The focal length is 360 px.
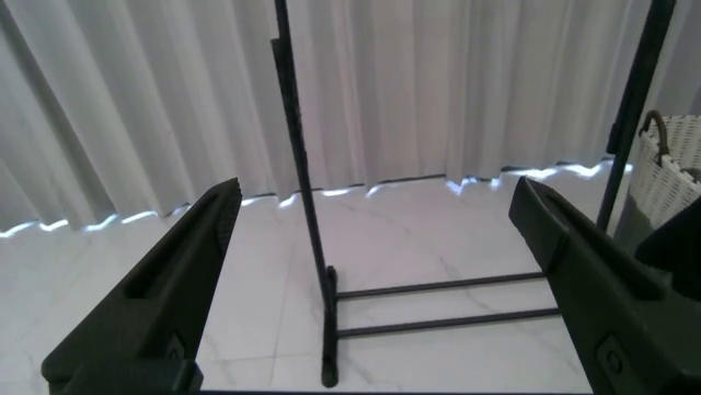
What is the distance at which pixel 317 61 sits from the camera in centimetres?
131.9

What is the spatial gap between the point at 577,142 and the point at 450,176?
23.05 inches

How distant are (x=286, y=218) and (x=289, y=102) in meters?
0.865

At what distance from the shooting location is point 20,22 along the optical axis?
1.148 m

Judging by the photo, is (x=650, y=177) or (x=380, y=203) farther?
(x=380, y=203)

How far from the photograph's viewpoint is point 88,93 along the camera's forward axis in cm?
131.5

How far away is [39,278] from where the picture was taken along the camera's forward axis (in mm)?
1240

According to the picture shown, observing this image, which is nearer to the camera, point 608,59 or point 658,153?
point 658,153

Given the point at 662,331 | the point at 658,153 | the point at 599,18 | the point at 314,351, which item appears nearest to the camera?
the point at 662,331

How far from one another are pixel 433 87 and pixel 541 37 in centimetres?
43.9

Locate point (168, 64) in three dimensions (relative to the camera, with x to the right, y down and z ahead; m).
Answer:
(-0.682, -0.511, 1.329)

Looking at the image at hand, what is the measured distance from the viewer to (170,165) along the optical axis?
153.3 cm

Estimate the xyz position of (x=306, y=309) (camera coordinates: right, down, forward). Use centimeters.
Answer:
(-12.8, 32.3, 105.2)

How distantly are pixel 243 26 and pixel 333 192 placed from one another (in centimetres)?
74.8

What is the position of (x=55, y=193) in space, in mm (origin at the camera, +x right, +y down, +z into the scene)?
(-1200, -28, 1436)

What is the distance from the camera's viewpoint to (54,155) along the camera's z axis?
136.4 centimetres

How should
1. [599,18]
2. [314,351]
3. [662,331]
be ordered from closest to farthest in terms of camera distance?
[662,331]
[314,351]
[599,18]

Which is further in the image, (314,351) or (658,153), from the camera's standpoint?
(314,351)

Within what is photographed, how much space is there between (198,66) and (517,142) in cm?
137.1

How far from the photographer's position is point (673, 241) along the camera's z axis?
63.1cm

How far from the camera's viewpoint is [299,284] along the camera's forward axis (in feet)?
3.767

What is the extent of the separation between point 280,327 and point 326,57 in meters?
0.949

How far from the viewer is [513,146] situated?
63.25 inches
